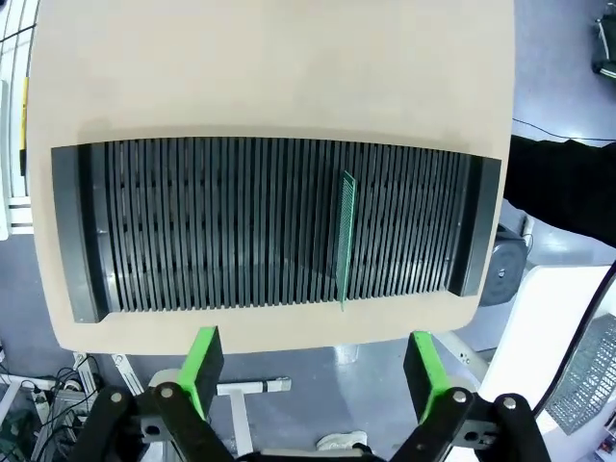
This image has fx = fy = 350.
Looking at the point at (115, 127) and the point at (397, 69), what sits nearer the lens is the point at (115, 127).
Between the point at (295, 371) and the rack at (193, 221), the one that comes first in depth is the rack at (193, 221).
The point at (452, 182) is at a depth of 38.5 centimetres.
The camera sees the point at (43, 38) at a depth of 24.0 centimetres.
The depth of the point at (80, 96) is 27.6 centimetres.
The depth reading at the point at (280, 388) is 155.6 centimetres.
